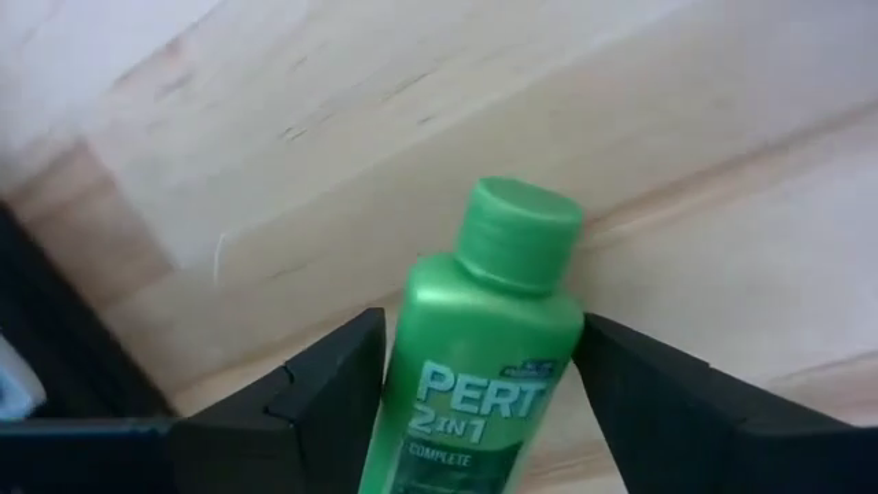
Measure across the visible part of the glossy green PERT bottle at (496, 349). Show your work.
Physical size: about 3.4 cm
Endpoints: (398, 327), (567, 366)
Size in pixels = sqrt((567 - 398)^2 + (366 - 327)^2) = 173 px
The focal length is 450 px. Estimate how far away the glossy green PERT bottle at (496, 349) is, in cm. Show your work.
Depth = focal length * physical size / size in pixels = 450 * 3.4 / 173 = 8.8 cm
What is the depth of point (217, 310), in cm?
11.7
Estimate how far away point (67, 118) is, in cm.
10.2
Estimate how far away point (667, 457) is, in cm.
7.2
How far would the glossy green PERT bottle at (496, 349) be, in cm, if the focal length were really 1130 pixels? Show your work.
Depth = focal length * physical size / size in pixels = 1130 * 3.4 / 173 = 22.2 cm
